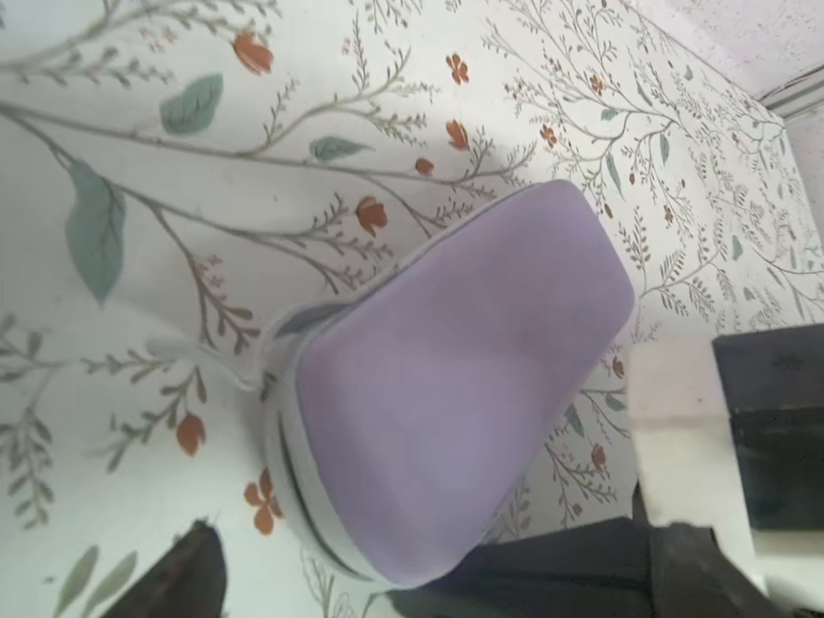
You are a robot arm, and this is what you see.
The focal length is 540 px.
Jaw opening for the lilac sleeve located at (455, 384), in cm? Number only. 7.1
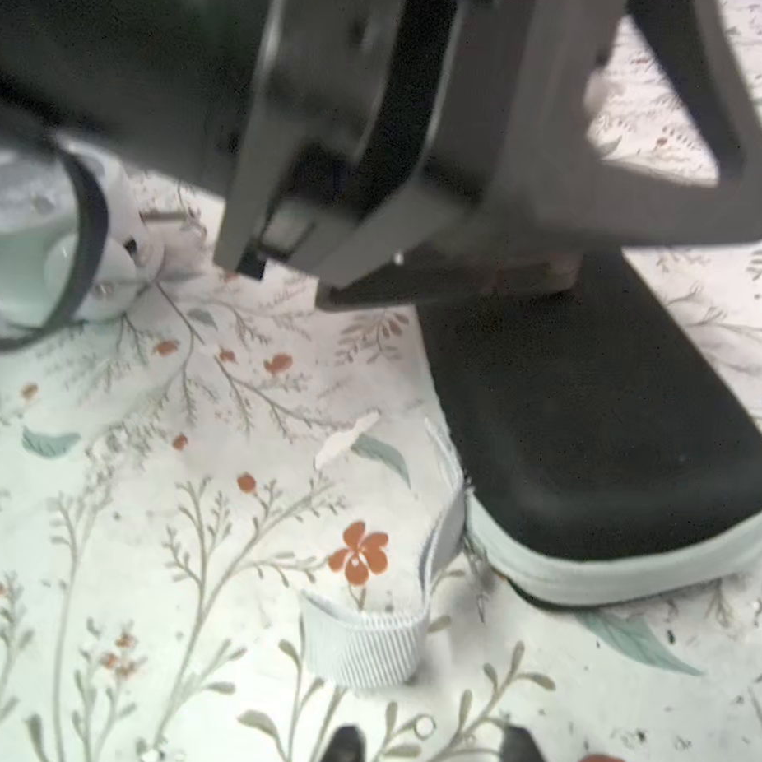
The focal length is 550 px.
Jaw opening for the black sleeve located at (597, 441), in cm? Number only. 7.7
